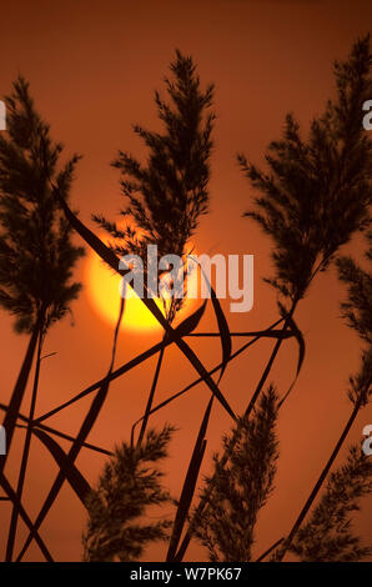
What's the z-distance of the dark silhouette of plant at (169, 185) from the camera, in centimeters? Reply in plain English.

About 91.3 cm from the camera.

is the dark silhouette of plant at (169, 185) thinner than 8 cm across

Nope

